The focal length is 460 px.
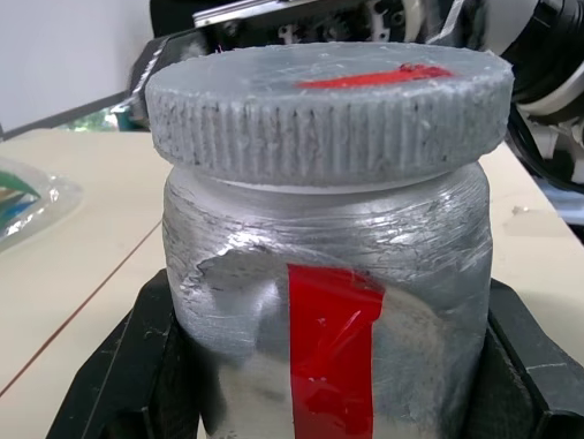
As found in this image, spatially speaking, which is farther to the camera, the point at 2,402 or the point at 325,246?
the point at 2,402

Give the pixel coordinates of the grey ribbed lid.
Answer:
[328,107]

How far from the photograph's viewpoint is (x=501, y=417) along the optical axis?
0.06m

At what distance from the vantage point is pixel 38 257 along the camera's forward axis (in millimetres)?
376

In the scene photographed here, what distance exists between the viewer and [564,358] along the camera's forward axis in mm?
64

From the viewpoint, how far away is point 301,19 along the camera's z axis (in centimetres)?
14.8

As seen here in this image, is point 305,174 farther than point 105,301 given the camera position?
No

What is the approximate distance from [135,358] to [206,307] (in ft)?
0.04

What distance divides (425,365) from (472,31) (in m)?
0.21

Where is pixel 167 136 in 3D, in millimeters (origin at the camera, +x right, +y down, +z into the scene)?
(-16, -11, 59)

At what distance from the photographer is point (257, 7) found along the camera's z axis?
0.15m

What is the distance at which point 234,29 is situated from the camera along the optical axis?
148 mm

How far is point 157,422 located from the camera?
5.9cm

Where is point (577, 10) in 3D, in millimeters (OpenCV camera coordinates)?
(144, -105, 238)

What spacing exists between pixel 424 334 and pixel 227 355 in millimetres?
27

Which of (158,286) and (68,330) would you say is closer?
(158,286)

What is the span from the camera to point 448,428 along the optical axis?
69 millimetres
